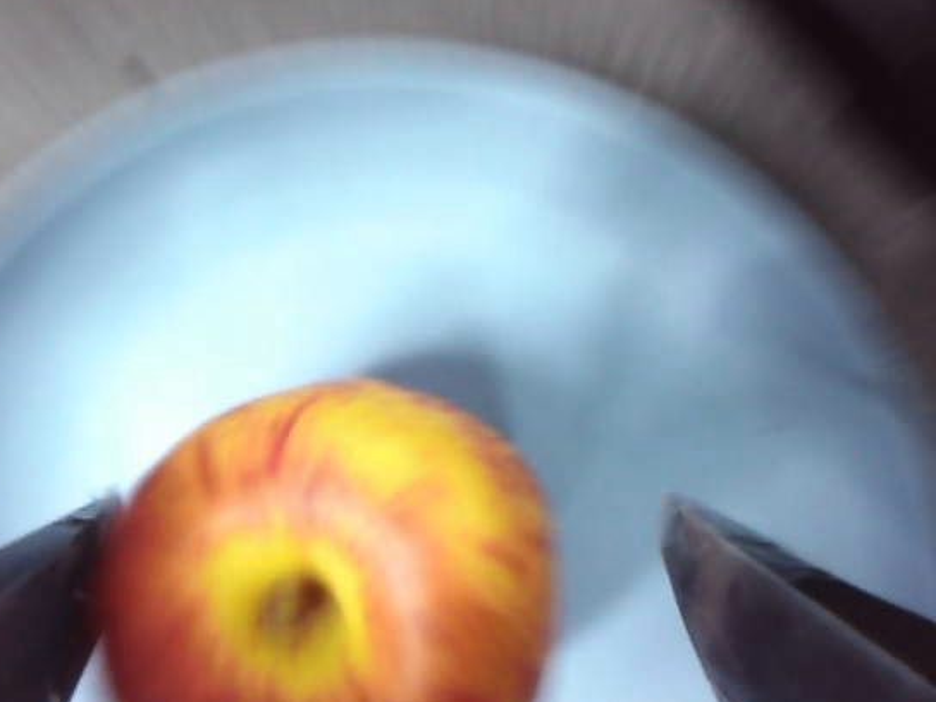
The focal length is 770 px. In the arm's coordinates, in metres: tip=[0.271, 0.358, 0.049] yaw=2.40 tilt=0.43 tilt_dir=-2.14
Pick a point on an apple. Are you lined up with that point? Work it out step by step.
Apple: at (326, 584)
Going straight down, the gripper lands at: (405, 552)
Error right in the image ≈ -0.008 m
Error up in the image ≈ 0.000 m
Image right, in the arm's axes = (cos(yaw), sin(yaw)) = (cos(2.40), sin(2.40)) = (-0.737, 0.675)
Image up, in the arm's axes = (-sin(yaw), cos(yaw)) = (-0.675, -0.737)
Move = error right · image right + error up · image up = -0.008 · (-0.737, 0.675) + 0.000 · (-0.675, -0.737) = (0.006, -0.005) m
Target = tip + move = (0.271, 0.358) + (0.006, -0.005) = (0.277, 0.353) m
Distance to move = √(0.006² + (-0.005)²) = 0.008 m
Lined up (within 0.02 m)? 0.008 < 0.02, so yes
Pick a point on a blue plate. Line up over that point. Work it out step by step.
Blue plate: at (525, 229)
Going straight down, the gripper lands at: (405, 552)
Error right in the image ≈ 0.022 m
Error up in the image ≈ 0.058 m
Image right, in the arm's axes = (cos(yaw), sin(yaw)) = (cos(2.40), sin(2.40)) = (-0.737, 0.675)
Image up, in the arm's axes = (-sin(yaw), cos(yaw)) = (-0.675, -0.737)
Move = error right · image right + error up · image up = 0.022 · (-0.737, 0.675) + 0.058 · (-0.675, -0.737) = (-0.055, -0.028) m
Target = tip + move = (0.271, 0.358) + (-0.055, -0.028) = (0.216, 0.330) m
Distance to move = √((-0.055)² + (-0.028)²) = 0.062 m
Lined up already (within 0.02 m)? 0.062 ≥ 0.02, so no
